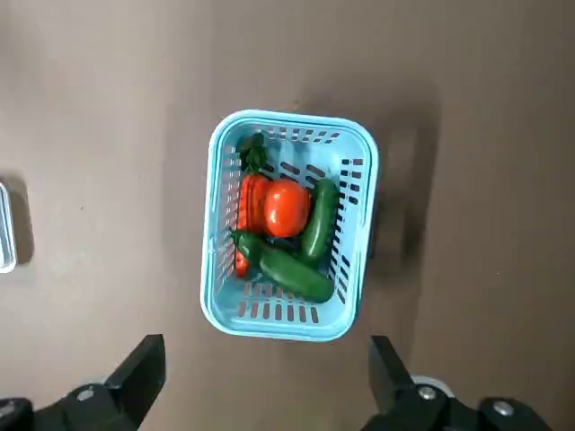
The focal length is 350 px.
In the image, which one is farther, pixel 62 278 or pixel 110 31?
pixel 62 278

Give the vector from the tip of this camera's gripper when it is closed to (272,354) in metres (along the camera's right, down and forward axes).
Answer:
(-0.019, 0.186, 0.453)

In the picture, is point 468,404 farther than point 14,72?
Yes

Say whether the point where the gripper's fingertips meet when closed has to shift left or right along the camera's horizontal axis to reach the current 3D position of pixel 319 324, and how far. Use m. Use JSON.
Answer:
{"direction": "right", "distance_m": 0.049}

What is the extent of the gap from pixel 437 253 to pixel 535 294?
193 mm

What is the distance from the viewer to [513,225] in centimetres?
58.0

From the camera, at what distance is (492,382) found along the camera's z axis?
0.63 metres

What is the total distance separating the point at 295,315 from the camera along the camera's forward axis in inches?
18.66

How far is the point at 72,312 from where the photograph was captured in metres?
0.59

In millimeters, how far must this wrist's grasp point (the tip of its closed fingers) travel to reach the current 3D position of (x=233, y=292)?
367

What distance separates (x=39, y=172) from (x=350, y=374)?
62.1cm

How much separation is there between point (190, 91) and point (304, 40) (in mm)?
189

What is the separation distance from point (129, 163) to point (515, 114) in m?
0.62

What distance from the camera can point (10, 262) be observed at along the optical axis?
0.55m

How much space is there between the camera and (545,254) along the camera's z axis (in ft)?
1.93

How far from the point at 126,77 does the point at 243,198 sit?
0.852 feet

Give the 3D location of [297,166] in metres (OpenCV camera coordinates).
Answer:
(0.015, -0.081, 0.556)

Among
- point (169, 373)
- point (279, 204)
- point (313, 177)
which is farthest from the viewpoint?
point (169, 373)

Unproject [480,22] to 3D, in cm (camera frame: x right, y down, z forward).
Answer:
(29.2, -29.6, 52.6)

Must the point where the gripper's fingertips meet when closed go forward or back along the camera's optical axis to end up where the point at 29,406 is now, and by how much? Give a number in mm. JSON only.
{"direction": "back", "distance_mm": 57}

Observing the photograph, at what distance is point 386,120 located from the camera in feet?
1.80

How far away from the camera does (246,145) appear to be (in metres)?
0.51

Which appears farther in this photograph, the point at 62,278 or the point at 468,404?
the point at 468,404

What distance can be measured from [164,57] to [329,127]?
0.979ft

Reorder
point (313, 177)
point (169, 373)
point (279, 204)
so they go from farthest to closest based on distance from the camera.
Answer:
point (169, 373) > point (313, 177) > point (279, 204)

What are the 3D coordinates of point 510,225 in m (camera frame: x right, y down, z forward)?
(0.373, 0.015, 0.580)

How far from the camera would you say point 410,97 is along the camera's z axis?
542mm
